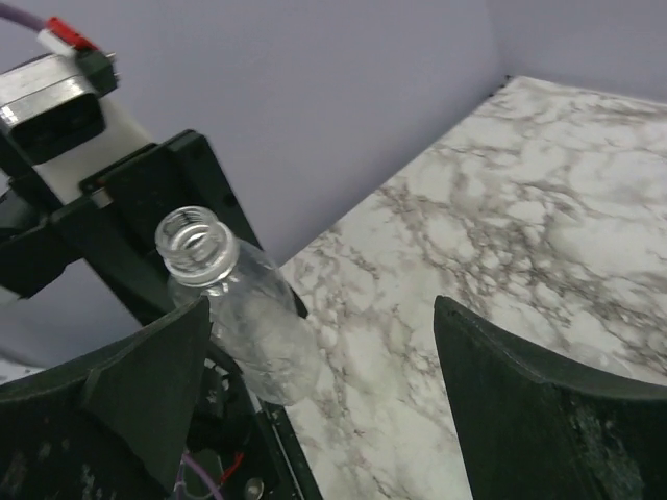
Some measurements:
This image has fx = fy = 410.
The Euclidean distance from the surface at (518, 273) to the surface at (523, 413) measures 51.0cm.
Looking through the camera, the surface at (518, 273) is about 54.1cm away.
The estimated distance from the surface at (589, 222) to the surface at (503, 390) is 54.8cm.
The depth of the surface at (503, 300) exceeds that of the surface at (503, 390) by 44.4cm.
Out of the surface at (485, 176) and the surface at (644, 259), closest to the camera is the surface at (644, 259).
